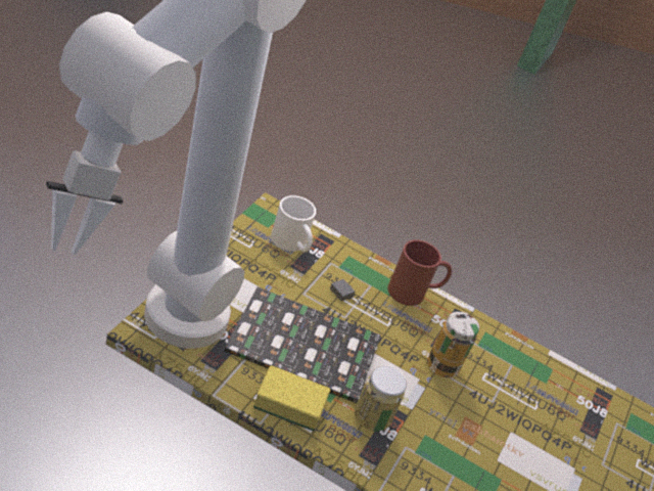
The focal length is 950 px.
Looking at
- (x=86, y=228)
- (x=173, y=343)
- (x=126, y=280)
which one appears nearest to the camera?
(x=86, y=228)

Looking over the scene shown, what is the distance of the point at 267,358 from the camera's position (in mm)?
1615

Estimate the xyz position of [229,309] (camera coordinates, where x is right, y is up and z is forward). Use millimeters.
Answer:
(-169, -111, 1648)

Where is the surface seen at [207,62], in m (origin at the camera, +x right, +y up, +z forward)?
(-0.159, 0.244, 1.273)

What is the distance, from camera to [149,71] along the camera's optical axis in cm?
108.5

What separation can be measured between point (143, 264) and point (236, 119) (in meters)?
1.581

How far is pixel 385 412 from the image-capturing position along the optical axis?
5.028 ft

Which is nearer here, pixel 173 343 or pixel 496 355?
pixel 173 343

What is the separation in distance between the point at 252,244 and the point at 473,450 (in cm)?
57.6

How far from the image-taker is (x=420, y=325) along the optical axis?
5.862ft

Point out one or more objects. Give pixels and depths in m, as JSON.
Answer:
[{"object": "mug", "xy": [415, 276], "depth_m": 1.769}, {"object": "sponge", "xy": [291, 398], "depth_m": 1.531}, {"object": "jar", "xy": [453, 345], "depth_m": 1.642}]

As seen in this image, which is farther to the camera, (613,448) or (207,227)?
(613,448)

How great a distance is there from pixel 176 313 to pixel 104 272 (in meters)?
1.231

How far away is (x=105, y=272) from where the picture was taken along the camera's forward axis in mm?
2761

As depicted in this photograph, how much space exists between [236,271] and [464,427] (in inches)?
18.70

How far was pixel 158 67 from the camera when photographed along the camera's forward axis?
3.568ft

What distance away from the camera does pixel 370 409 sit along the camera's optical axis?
5.038 ft

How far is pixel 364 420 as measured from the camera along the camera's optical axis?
155.6 centimetres
